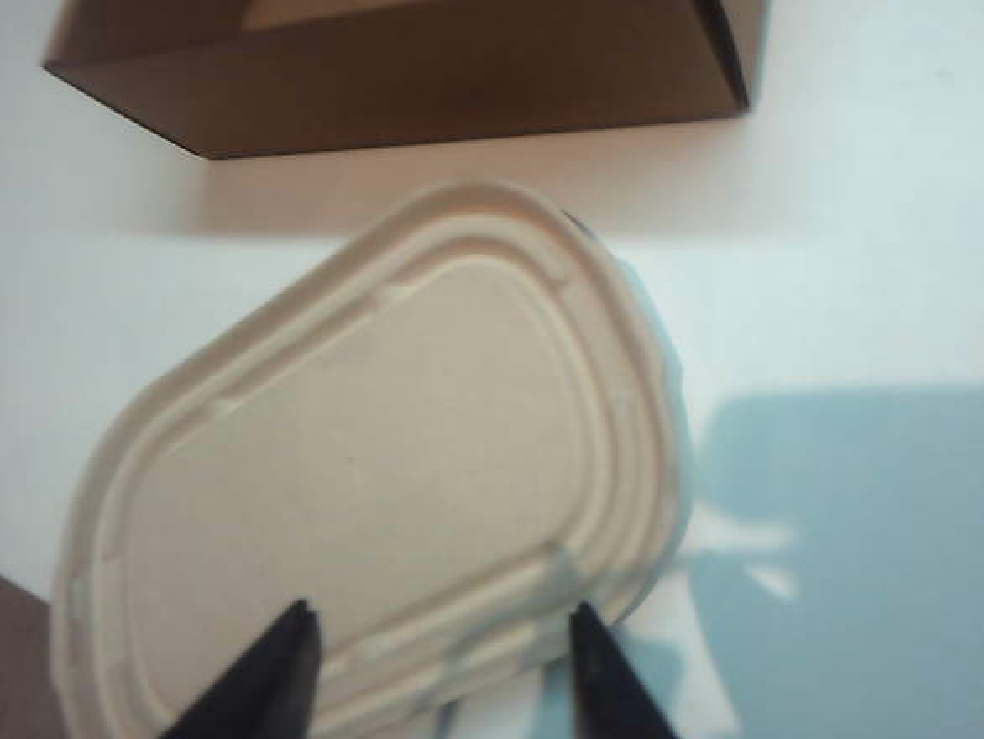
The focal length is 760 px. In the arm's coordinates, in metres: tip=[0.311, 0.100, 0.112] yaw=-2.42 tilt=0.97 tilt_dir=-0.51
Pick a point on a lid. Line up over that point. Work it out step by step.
Lid: at (427, 445)
Spot straight below the gripper: (655, 624)
Offset right in the picture: about -0.062 m
Offset up in the picture: about 0.043 m
Picture right, in the arm's axes = (cos(yaw), sin(yaw)) = (cos(-2.42), sin(-2.42)) = (-0.751, -0.661)
Picture up, in the arm's axes = (-sin(yaw), cos(yaw)) = (0.661, -0.751)
Move = offset right * picture right + offset up * picture up = -0.062 * (-0.751, -0.661) + 0.043 * (0.661, -0.751) = (0.075, 0.009) m
Target = tip + move = (0.311, 0.100) + (0.075, 0.009) = (0.386, 0.109) m
Distance to move = sqrt(0.075^2 + 0.009^2) = 0.076 m
Already lined up (within 0.02 m)? 0.076 >= 0.02, so no
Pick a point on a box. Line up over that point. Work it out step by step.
Box: at (244, 42)
Spot straight below the gripper: (655, 624)
Offset right in the picture: about -0.085 m
Offset up in the picture: about 0.138 m
Picture right, in the arm's axes = (cos(yaw), sin(yaw)) = (cos(-2.42), sin(-2.42)) = (-0.751, -0.661)
Picture up, in the arm's axes = (-sin(yaw), cos(yaw)) = (0.661, -0.751)
Move = offset right * picture right + offset up * picture up = -0.085 * (-0.751, -0.661) + 0.138 * (0.661, -0.751) = (0.155, -0.047) m
Target = tip + move = (0.311, 0.100) + (0.155, -0.047) = (0.466, 0.053) m
Distance to move = sqrt(0.155^2 + (-0.047)^2) = 0.162 m
Already lined up (within 0.02 m)? 0.162 >= 0.02, so no
